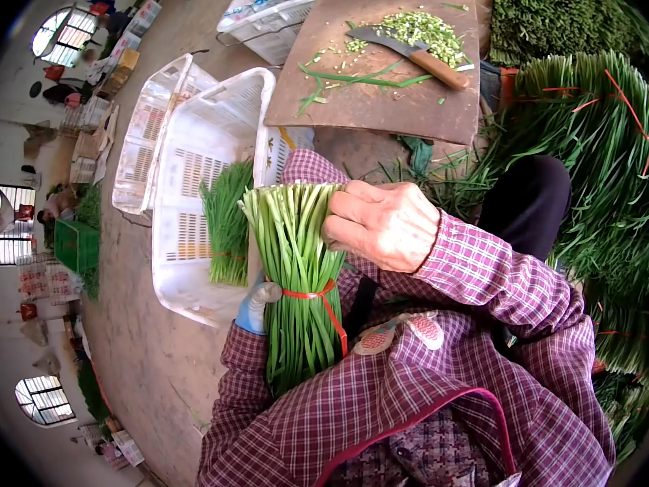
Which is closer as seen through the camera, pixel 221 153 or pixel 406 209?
pixel 406 209

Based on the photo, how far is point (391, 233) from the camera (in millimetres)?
191

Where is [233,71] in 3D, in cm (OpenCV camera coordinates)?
(-52.7, -96.5, 109.4)

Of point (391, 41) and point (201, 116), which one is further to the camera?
point (201, 116)

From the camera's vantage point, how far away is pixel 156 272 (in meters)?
0.681

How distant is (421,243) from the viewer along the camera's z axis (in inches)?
7.77

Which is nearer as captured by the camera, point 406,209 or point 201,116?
point 406,209

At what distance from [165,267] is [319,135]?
695 mm

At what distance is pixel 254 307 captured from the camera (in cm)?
31.1

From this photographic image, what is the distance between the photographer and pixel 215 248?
88.8 cm

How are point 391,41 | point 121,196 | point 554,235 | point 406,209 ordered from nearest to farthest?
point 406,209
point 554,235
point 391,41
point 121,196

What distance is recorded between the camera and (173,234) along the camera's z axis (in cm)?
74.9

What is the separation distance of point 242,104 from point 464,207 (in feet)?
2.477

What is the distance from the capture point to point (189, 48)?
48.87 inches

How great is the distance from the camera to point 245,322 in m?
0.326

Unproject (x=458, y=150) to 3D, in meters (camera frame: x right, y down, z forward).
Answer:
(0.402, -0.279, 0.634)

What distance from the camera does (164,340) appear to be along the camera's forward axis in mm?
1225

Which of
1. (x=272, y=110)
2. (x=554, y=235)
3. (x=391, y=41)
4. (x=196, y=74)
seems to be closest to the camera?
(x=554, y=235)

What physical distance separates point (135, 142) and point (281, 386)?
131.4cm

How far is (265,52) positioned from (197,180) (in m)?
0.594

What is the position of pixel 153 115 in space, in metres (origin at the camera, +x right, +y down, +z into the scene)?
(-0.903, -0.659, 0.945)

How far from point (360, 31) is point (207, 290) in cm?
88.3

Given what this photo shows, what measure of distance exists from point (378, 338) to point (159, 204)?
78.6 centimetres
